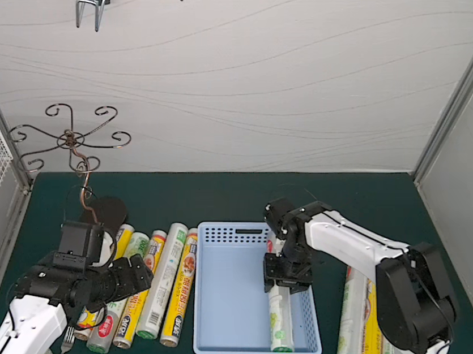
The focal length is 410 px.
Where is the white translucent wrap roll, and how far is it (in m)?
(148, 329), 0.888 m
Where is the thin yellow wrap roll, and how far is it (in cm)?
(174, 322), 90.2 cm
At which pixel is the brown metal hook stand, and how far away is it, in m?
(72, 142), 0.862 m
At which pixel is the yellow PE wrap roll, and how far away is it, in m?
(135, 309), 0.921 m
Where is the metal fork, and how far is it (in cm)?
(69, 335), 91.0 cm
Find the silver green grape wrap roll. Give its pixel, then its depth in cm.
(105, 338), 87.7 cm
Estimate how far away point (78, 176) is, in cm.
93.0
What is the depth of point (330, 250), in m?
0.69
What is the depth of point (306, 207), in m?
0.75
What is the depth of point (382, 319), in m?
0.58
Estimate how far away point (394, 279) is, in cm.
54.4
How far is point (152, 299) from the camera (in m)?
0.93
